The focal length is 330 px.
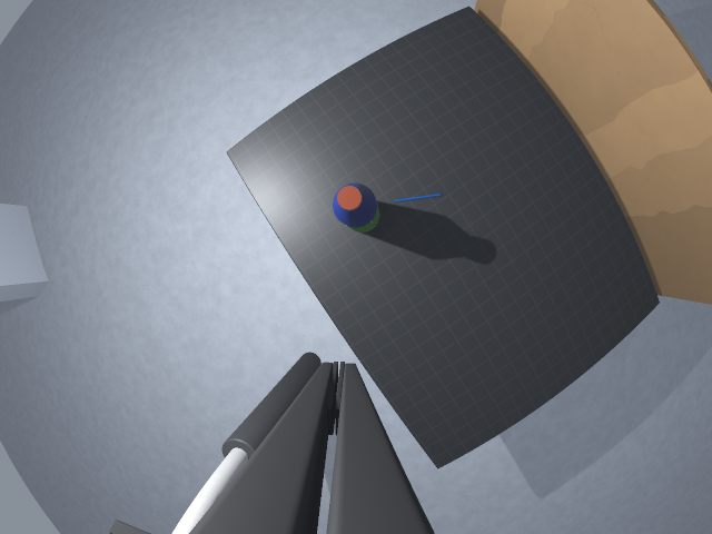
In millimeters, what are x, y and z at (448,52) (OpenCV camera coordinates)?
(190, -437, 566)

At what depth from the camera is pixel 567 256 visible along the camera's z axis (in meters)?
0.56

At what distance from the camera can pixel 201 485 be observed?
1420mm

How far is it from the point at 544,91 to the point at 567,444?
4.966 feet

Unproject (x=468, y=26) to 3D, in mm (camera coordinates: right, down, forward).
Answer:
(242, -517, 557)

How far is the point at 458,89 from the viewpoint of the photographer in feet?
1.86

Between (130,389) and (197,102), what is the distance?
5.005 feet

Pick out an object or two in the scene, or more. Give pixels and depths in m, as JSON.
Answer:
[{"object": "bottle", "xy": [352, 201], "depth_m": 0.406}]

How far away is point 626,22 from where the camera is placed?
0.928 ft

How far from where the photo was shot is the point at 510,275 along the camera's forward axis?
1.883ft

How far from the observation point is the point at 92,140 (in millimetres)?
1416

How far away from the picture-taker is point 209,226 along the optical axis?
1344 mm

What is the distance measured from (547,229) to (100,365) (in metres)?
2.13

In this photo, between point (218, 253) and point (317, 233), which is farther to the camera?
point (218, 253)

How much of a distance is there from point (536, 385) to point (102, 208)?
6.544 ft

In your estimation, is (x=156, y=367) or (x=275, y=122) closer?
(x=275, y=122)

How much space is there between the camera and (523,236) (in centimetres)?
56.8
